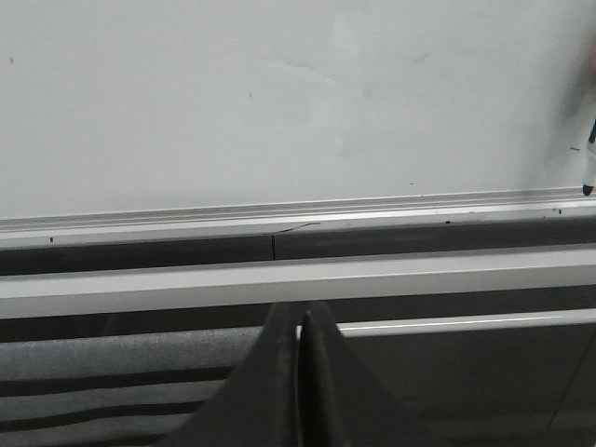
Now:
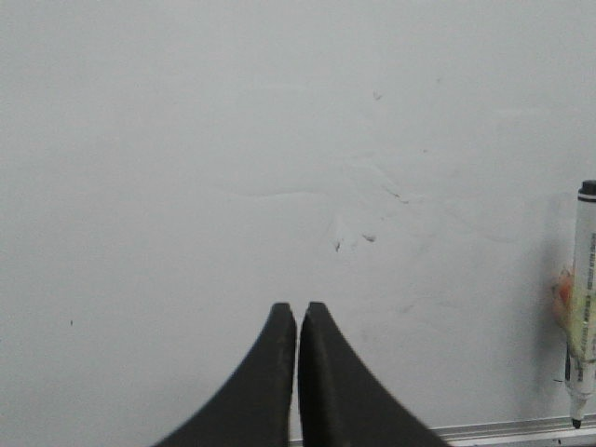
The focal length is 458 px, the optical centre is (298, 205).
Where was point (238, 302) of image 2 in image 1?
[217, 43]
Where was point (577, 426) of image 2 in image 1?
[588, 192]
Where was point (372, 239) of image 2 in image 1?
out of view
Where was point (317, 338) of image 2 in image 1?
on the gripper
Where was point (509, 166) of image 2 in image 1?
out of view
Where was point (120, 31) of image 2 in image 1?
out of view
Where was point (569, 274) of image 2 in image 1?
out of view
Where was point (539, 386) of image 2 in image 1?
[553, 154]
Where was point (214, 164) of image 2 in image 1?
out of view
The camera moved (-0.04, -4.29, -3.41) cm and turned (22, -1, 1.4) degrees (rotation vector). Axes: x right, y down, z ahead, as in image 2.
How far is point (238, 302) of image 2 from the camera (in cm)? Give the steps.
In image 1: (217, 43)
Lens distortion: small
With the camera's turn undone = (217, 43) rotated by (-22, 1, -1.4) degrees = (228, 227)
Disparity in y = 227 - 302 = -75 px
Pixels from centre = 227 - 205 = 22 px
Depth = (focal length * move down - pixels from centre * move ahead) / disparity = (458 * (-4.29) - 22 * (-3.41)) / (-75) = (-1964.82 - (-75.02)) / (-75) = -1889.8 / (-75) = 25.2 cm
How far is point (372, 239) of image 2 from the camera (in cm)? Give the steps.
In image 1: out of view, so can't triangulate
Depth: about 25.2 cm
